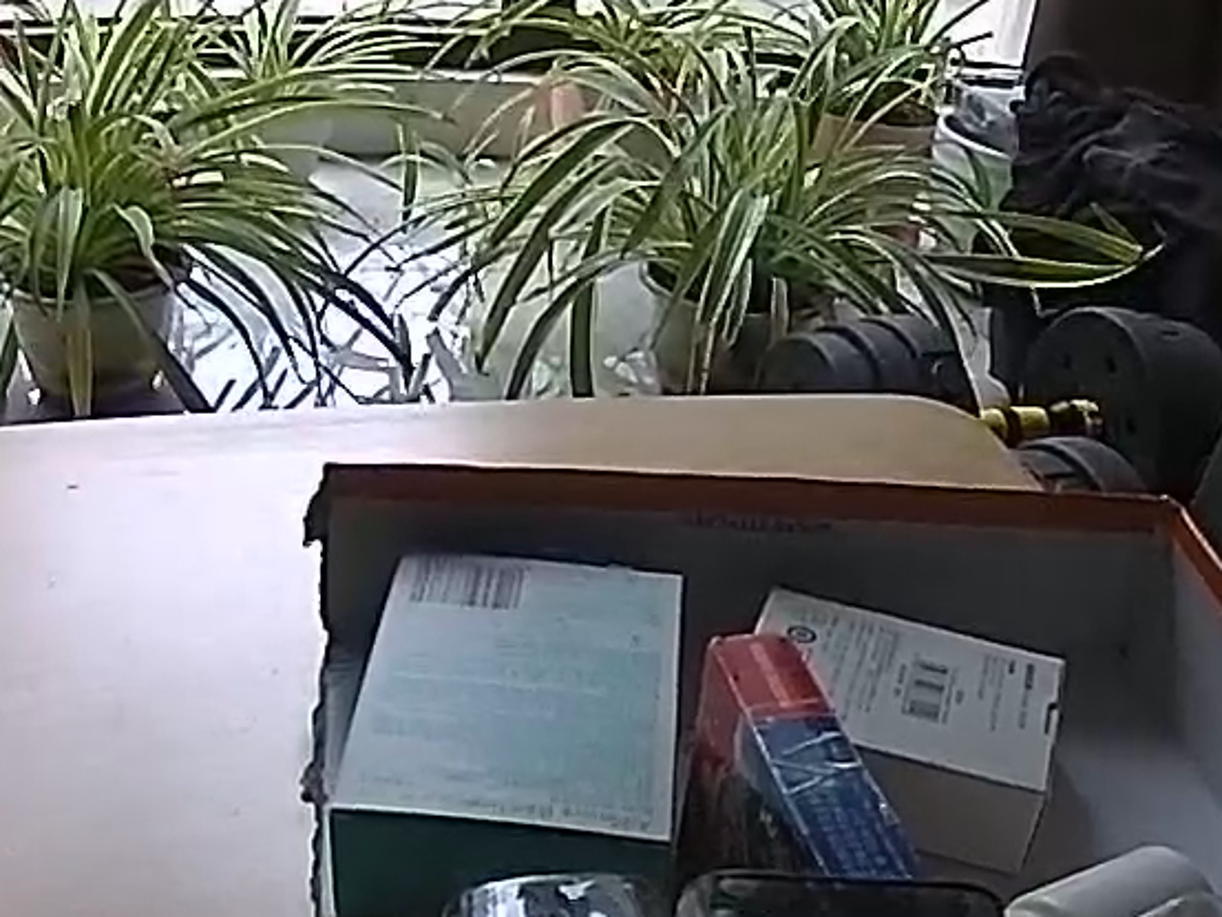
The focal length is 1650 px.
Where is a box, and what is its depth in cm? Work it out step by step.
Position in the image: (513, 736)
Opposite edges: (345, 734), (674, 751)
Span in the image = √((674 - 345)² + (751 - 734)²) = 329 px
Actual span ≈ 7.0 cm
Distance = focal length × actual span / span in the image = 1650 × 7.0 / 329 = 35.1 cm
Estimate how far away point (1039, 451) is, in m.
1.059
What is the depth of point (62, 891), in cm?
32.4
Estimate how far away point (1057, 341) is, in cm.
133.3
